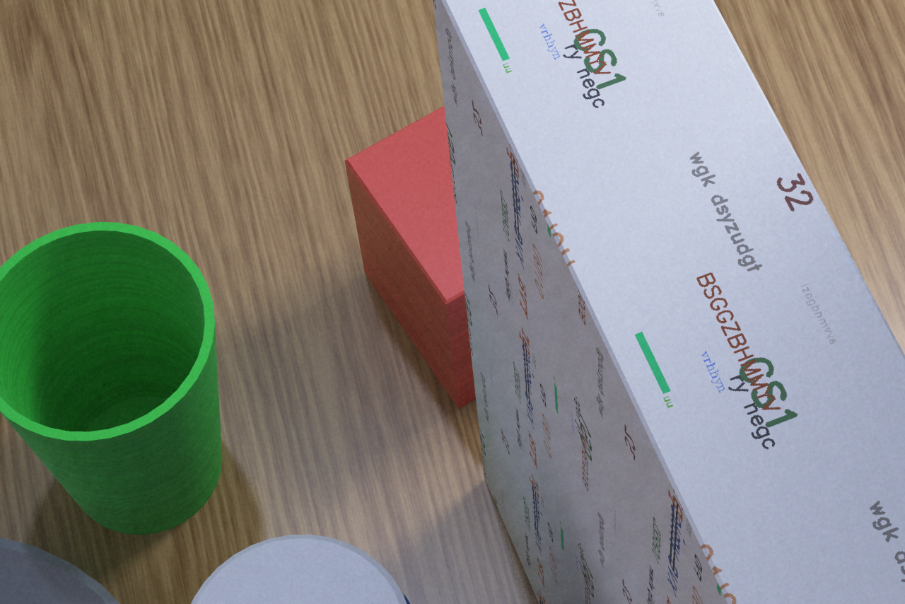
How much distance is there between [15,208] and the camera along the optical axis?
892 millimetres

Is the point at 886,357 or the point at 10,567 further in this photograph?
the point at 10,567

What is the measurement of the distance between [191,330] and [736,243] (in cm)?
29.1

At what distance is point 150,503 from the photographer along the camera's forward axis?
803 mm

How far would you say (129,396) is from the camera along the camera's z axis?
2.785 feet

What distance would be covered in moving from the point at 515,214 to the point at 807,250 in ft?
0.252

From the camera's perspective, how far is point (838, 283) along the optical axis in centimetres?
53.7

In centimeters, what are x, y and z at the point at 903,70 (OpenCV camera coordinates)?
(16.2, -8.3, 89.9)

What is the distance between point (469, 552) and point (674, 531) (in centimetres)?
29.2

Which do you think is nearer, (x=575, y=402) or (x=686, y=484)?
(x=686, y=484)

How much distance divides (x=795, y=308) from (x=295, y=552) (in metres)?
0.191

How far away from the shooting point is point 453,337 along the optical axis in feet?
2.623

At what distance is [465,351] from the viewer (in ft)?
2.667

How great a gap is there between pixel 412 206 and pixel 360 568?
6.37 inches

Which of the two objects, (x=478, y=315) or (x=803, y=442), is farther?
(x=478, y=315)

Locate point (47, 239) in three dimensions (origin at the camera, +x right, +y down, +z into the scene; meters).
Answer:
(-0.124, -0.019, 0.772)

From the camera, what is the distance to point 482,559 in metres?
0.820

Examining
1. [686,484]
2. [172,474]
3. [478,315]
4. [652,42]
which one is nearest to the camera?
[686,484]

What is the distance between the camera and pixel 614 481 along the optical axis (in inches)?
23.00

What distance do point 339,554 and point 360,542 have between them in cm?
15.5

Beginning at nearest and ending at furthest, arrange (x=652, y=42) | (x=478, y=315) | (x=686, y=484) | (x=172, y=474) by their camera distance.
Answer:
(x=686, y=484), (x=652, y=42), (x=478, y=315), (x=172, y=474)

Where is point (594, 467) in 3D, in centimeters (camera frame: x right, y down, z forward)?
(3.4, 4.0, 60.6)

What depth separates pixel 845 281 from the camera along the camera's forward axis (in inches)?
21.14
